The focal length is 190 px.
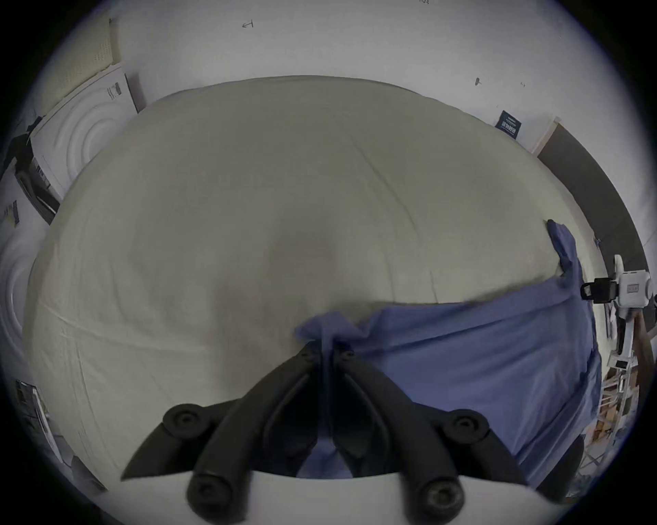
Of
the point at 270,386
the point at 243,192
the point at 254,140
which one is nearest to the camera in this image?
the point at 270,386

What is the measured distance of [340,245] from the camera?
0.503 ft

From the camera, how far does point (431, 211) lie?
0.598 feet

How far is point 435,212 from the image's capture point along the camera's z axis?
0.182 m

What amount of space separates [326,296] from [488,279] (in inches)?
6.42

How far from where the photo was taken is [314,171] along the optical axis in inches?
7.55

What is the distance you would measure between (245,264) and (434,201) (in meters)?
0.203

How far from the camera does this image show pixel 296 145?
0.709ft

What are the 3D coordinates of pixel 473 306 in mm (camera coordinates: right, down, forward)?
(135, 41, 147)

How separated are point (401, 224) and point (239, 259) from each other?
0.144 m

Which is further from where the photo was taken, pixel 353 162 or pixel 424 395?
pixel 353 162

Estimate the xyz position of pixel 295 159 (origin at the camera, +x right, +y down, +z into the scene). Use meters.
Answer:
(-0.038, -0.119, 0.201)

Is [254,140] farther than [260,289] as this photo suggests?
Yes

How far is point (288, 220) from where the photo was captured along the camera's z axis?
0.525ft

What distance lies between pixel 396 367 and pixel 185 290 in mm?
187

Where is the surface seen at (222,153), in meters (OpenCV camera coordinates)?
(-0.139, -0.144, 0.204)

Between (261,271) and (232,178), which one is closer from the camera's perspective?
(261,271)

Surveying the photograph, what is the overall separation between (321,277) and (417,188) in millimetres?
153

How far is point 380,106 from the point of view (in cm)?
31.5

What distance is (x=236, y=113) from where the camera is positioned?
0.898 ft

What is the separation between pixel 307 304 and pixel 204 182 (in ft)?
0.588

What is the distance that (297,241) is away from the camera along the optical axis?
153 mm

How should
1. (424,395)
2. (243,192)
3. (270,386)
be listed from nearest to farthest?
(270,386) < (424,395) < (243,192)
